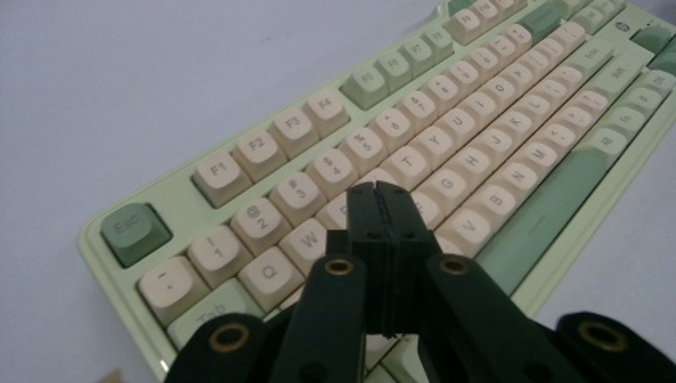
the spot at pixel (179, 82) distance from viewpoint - 22 cm
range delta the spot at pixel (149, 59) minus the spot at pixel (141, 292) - 11 cm
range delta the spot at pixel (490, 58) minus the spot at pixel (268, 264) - 7 cm
